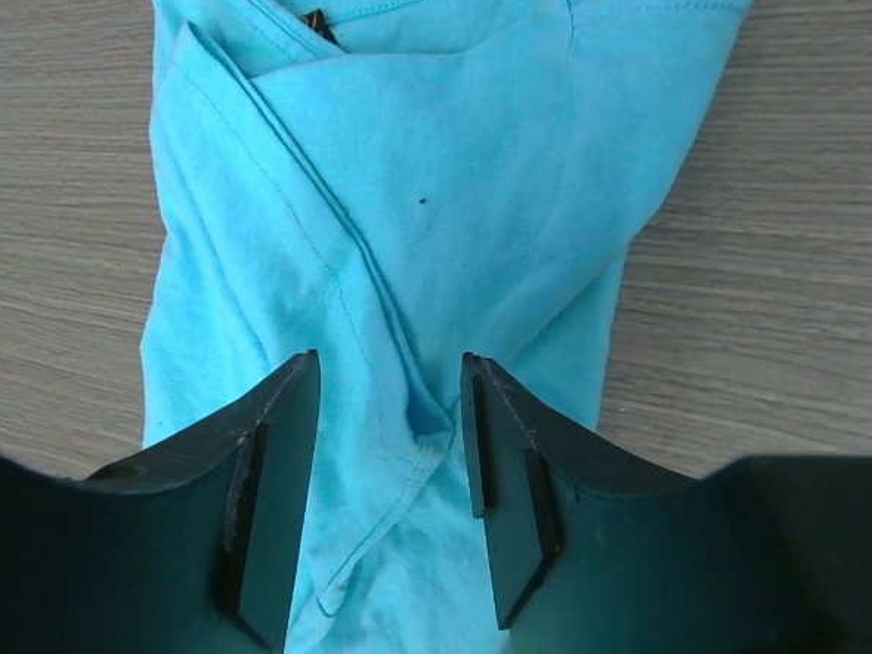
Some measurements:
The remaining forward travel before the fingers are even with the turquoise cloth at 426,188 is 5.5 cm.
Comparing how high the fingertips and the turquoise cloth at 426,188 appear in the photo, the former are lower.
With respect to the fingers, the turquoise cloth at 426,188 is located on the right.
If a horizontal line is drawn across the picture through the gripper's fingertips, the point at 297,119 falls above it.
